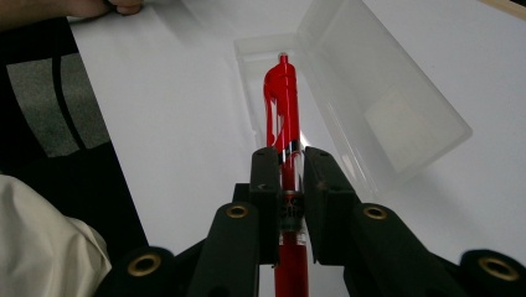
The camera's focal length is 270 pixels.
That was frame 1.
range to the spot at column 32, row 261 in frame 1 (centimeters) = 23.8
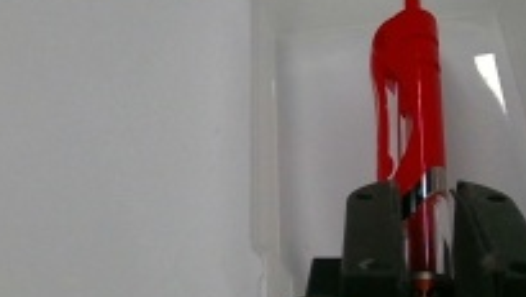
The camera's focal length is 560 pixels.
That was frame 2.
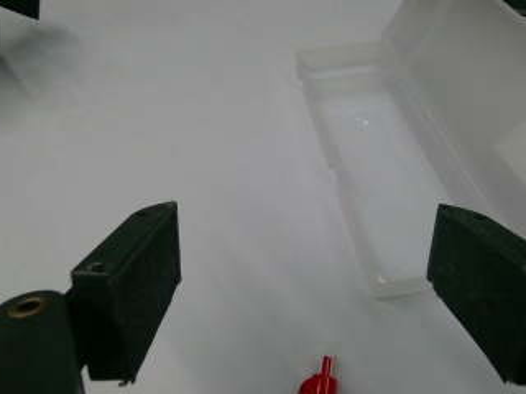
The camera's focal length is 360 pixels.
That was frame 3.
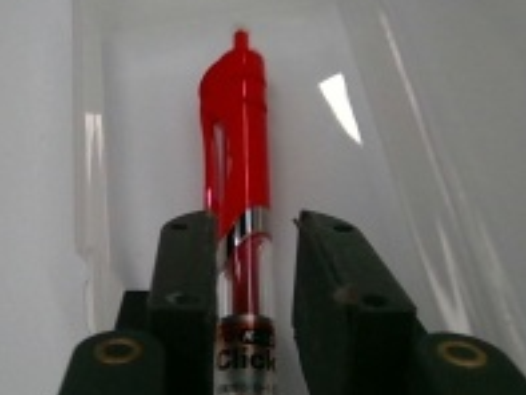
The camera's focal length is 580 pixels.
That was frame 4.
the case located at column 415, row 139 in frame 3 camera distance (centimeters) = 25.3
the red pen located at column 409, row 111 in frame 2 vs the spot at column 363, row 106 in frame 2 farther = spot at column 363, row 106 in frame 2
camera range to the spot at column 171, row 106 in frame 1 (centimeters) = 26.8
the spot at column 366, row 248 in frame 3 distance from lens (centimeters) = 20.3
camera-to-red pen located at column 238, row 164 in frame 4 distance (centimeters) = 10.7
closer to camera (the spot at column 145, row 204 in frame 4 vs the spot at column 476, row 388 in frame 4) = spot at column 476, row 388 in frame 4
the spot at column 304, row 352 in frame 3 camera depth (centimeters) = 17.2
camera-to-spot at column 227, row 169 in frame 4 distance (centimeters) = 10.8
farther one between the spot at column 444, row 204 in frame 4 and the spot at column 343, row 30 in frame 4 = spot at column 343, row 30 in frame 4
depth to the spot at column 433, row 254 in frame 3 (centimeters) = 9.5
